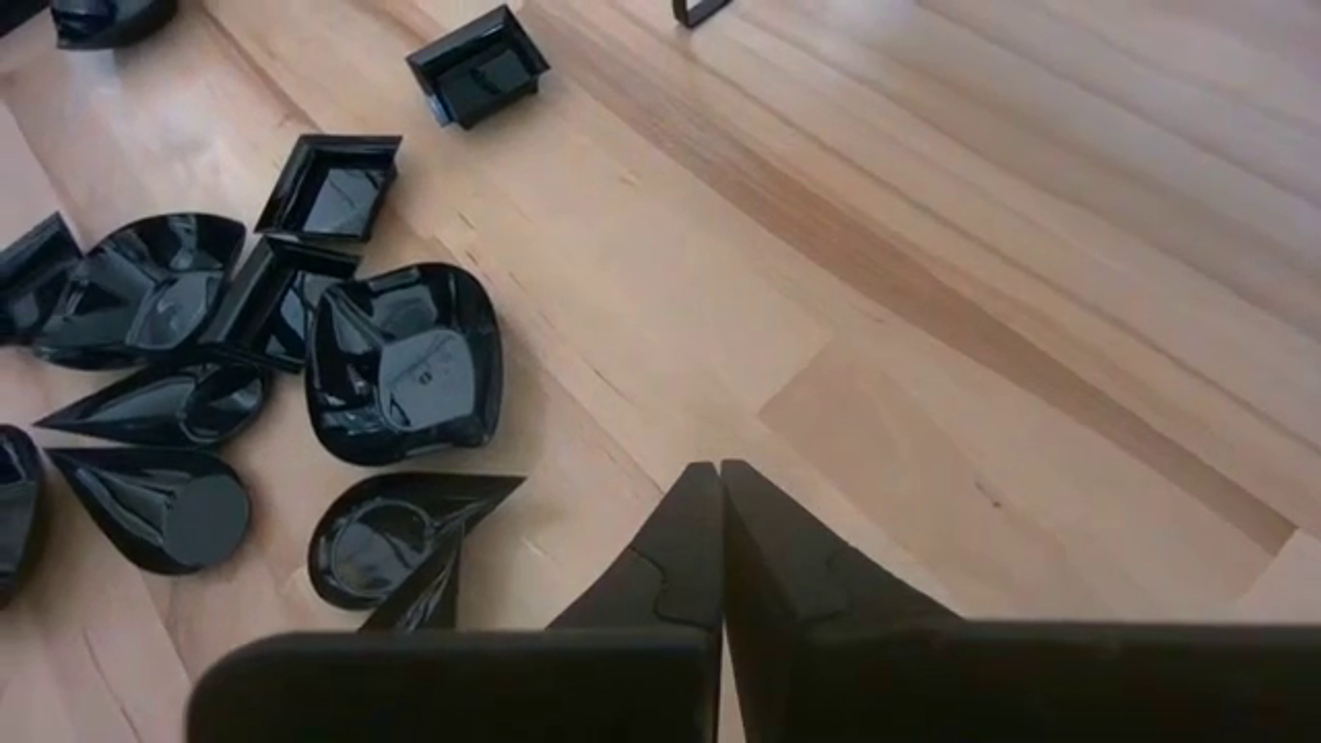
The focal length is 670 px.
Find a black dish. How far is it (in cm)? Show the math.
Pixel: (405, 364)
Edge pixels: (305, 383), (500, 345)
Size in the image = sqrt((500 - 305)^2 + (383 - 345)^2) = 199 px
Actual size ≈ 8.2 cm
Depth = focal length * actual size / size in the image = 670 * 8.2 / 199 = 27.6 cm
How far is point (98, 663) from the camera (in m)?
0.268
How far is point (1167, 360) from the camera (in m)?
0.240
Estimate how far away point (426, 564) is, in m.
0.242
